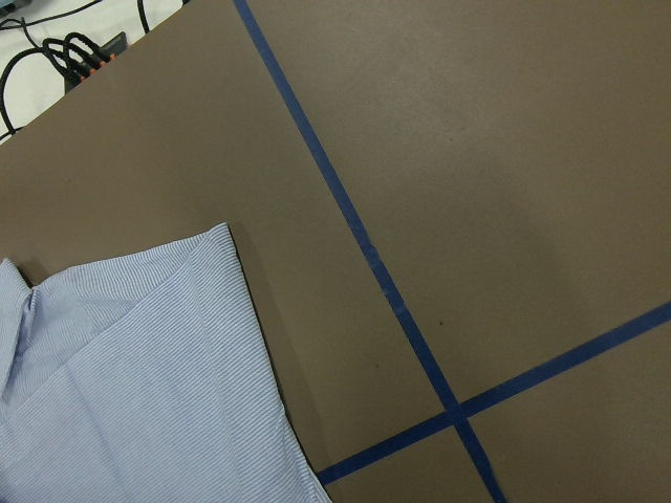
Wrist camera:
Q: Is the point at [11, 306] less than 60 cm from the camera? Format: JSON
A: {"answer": true}
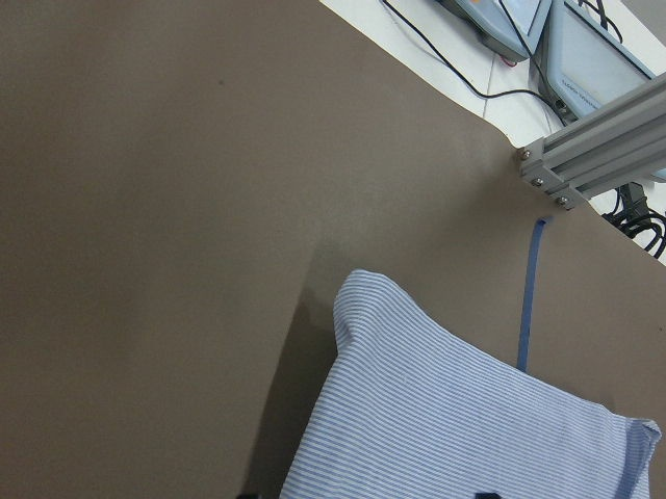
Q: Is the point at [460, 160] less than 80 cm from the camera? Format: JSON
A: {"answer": true}
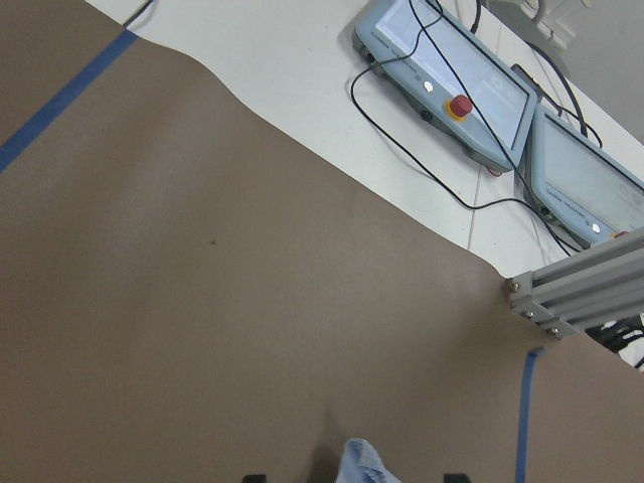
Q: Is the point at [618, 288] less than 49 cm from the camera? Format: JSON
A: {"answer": true}
